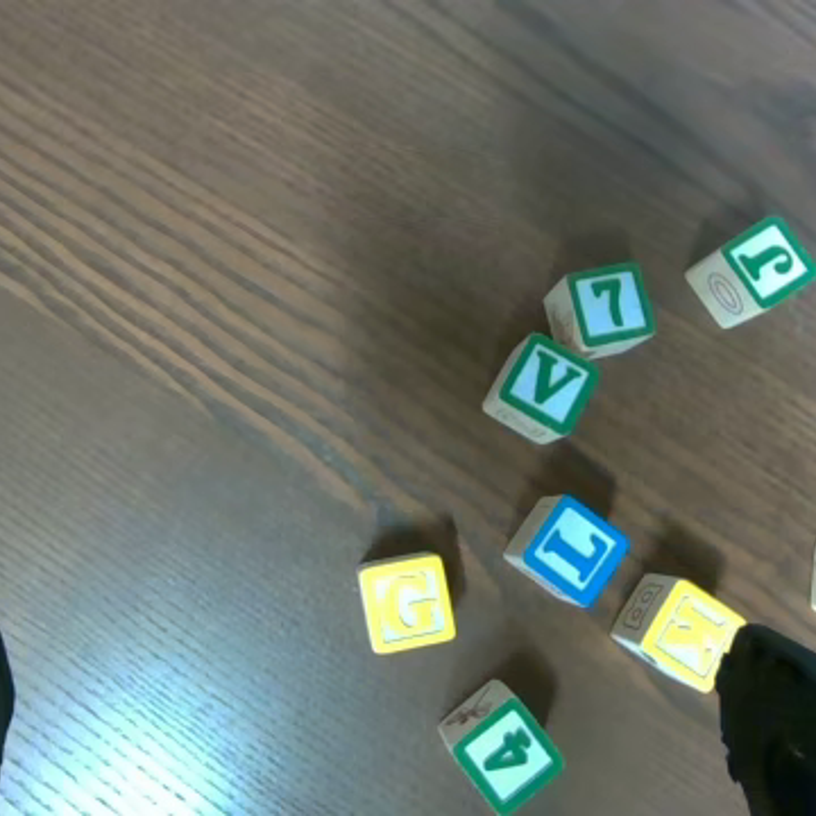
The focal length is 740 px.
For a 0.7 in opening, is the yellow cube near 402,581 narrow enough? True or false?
False.
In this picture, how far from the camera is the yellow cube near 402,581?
Roughly 10.3 in.
